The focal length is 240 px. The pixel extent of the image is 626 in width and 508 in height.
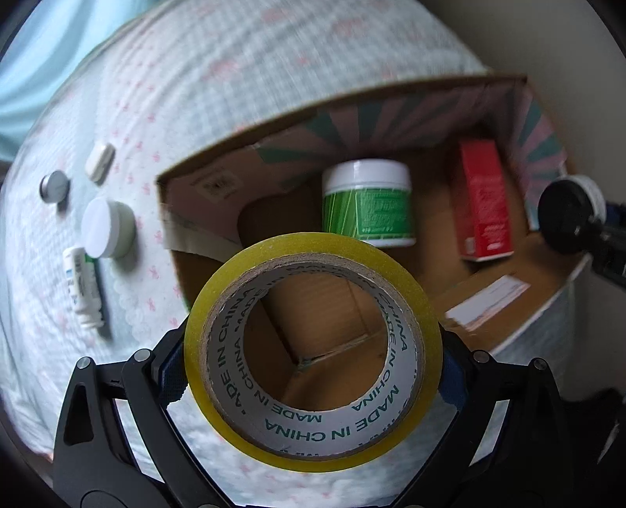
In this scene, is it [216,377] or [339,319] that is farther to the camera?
[339,319]

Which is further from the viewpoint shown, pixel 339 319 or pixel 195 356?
pixel 339 319

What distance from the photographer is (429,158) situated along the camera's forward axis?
0.203 m

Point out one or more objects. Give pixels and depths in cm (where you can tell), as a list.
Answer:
- open cardboard box (204, 184): 14.5 cm
- checked bedspread (235, 70): 22.1 cm
- white-lidded jar (106, 229): 18.4 cm
- silver cap (54, 187)
- red carton (485, 207): 16.1 cm
- green jar (367, 203): 14.5 cm

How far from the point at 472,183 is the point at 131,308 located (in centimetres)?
37.7

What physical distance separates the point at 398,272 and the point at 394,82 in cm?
11.2

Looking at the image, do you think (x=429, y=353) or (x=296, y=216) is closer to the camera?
(x=429, y=353)

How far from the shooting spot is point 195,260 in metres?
0.133

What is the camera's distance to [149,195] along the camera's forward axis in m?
0.222

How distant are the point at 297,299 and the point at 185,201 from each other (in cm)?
12.2

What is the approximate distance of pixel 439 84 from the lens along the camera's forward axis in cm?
11.6

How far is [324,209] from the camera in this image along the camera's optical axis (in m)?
0.165

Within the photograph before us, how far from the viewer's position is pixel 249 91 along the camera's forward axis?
0.219 m

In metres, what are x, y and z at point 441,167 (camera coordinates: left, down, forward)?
(-0.125, -0.071, 0.202)

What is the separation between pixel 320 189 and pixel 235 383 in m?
0.165

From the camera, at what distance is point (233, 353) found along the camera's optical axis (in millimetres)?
99

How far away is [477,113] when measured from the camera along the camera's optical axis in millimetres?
165

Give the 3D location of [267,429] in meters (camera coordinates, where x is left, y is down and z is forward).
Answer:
(0.020, 0.082, 0.080)
